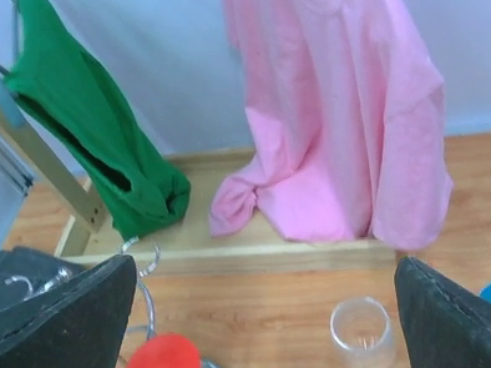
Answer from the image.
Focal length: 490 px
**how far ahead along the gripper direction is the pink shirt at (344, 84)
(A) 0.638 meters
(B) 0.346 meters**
B

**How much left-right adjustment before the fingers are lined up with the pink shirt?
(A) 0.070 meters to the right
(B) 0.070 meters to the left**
A

